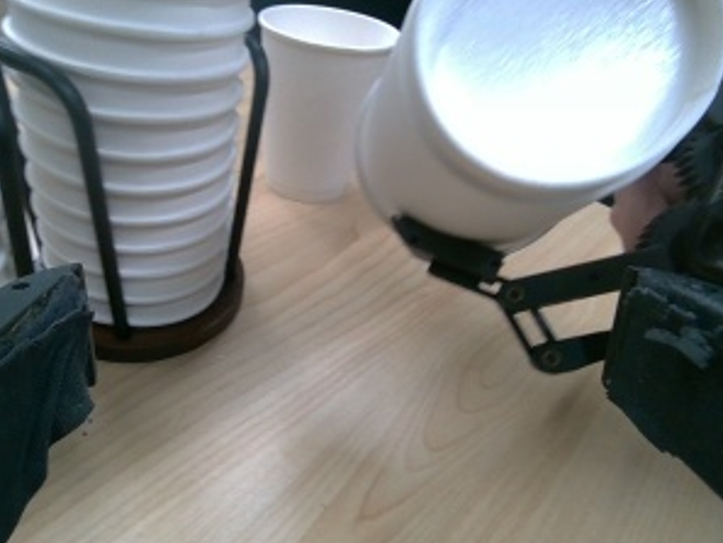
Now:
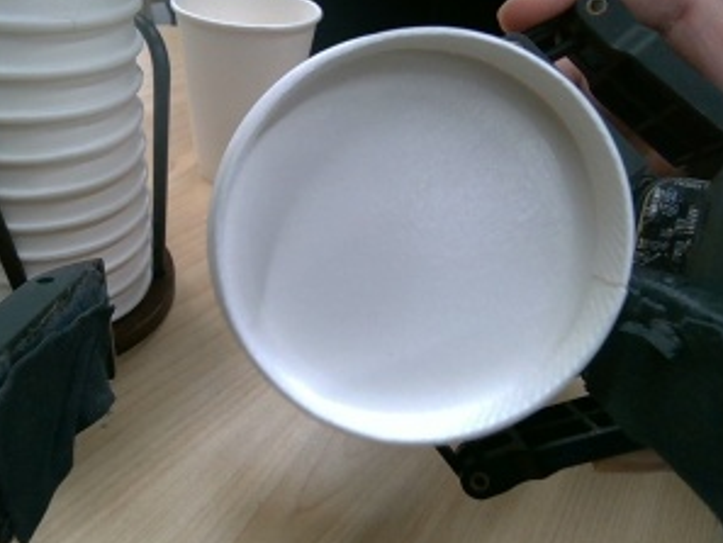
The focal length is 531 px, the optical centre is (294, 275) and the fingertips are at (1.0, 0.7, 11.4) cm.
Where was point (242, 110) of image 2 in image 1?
[317, 126]
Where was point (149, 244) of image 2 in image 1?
[226, 247]
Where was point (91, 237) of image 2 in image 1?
[181, 235]
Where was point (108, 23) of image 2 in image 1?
[228, 35]
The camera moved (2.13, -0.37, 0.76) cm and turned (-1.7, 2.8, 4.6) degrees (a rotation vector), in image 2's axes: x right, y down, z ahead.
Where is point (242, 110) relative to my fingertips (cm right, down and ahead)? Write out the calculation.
Match in image 1: (317, 126)
Lens distortion: small
Without the rotation = (317, 126) rotated by (1.7, -2.8, -4.6) degrees = (278, 109)
Shift in x = 278 - 242 = 36 px
Pixels from centre = 278 - 294 = -16 px
Depth = (focal length * move right - pixels from centre * move ahead) / shift = (531 * 2.13 - (-16) * 0.76) / 36 = (1131.03 - (-12.16)) / 36 = 1143.19 / 36 = 31.8 cm
Right of the camera = (x - centre x) * depth / focal length = (242 - 294) * 31.8 / 531 = -3.1 cm
Down from the camera = (y - centre y) * depth / focal length = (110 - 275) * 31.8 / 531 = -9.9 cm
From the fingertips = (right, down, depth) - fingertips = (-3.1, -9.9, 31.8) - (1.0, 0.7, 11.4) = (-4.1, -10.6, 20.4) cm
Is that point where the fingertips would close? no
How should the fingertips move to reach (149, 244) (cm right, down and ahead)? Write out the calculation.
Match in image 1: (226, 247)
Lens distortion: small
Without the rotation = (226, 247) rotated by (1.7, -2.8, -4.6) degrees = (197, 238)
Shift in x = 197 - 149 = 48 px
Pixels from centre = 197 - 294 = -97 px
Depth = (focal length * move right - pixels from centre * move ahead) / shift = (531 * 2.13 - (-97) * 0.76) / 48 = (1131.03 - (-73.72)) / 48 = 1204.75 / 48 = 25.1 cm
Right of the camera = (x - centre x) * depth / focal length = (149 - 294) * 25.1 / 531 = -6.9 cm
Down from the camera = (y - centre y) * depth / focal length = (244 - 275) * 25.1 / 531 = -1.5 cm
From the fingertips = (right, down, depth) - fingertips = (-6.9, -1.5, 25.1) - (1.0, 0.7, 11.4) = (-7.9, -2.2, 13.7) cm
Is that point where the fingertips would close? no
